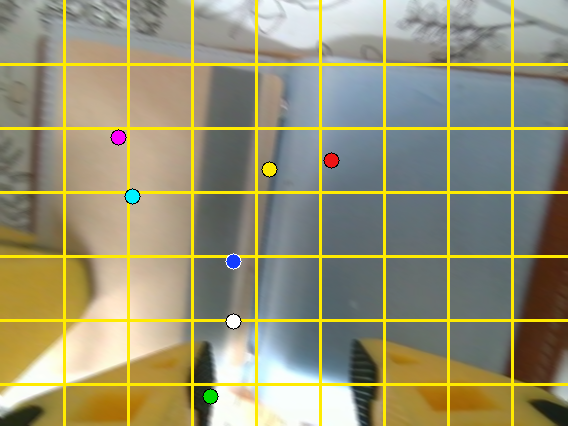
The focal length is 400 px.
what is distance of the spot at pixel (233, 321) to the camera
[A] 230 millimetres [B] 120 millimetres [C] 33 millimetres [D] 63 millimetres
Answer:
B
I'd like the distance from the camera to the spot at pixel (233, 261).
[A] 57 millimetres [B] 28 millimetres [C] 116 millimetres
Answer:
C
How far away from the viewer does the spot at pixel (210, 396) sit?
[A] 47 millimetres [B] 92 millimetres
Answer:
B
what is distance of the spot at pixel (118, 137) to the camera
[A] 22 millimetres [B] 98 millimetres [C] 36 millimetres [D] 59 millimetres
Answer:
B
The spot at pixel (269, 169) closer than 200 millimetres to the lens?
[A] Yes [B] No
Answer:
A
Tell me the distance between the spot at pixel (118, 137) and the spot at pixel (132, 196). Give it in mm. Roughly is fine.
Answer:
15 millimetres
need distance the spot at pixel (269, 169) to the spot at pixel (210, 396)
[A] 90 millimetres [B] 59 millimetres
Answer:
B
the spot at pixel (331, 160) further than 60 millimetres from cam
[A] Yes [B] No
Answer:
A
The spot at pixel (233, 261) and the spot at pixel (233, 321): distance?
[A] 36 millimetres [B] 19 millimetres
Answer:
B
